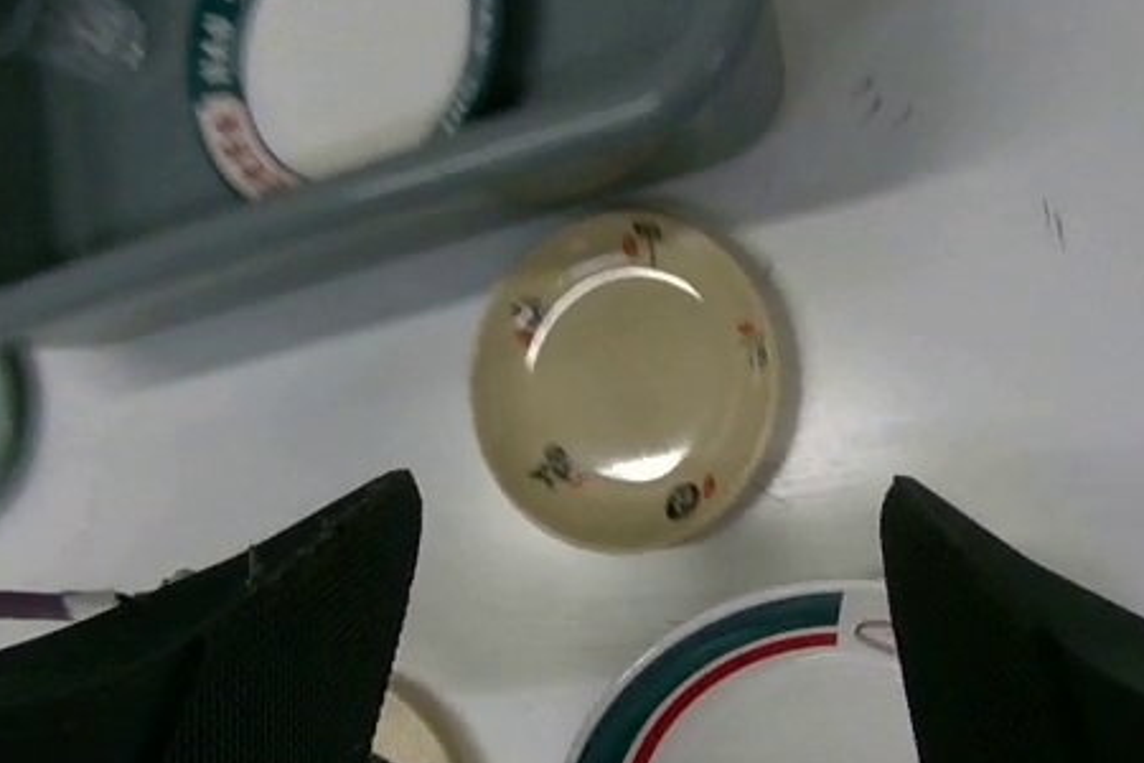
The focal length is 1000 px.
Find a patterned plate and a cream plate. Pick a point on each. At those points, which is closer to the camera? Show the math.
Patterned plate: pixel (751, 756), depth ~ 35.4 cm
Cream plate: pixel (626, 375), depth ~ 45.7 cm
Comparison: 35.4 < 45.7
Answer: patterned plate
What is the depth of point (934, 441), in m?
0.406
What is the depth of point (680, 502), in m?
0.438
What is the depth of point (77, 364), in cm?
60.0
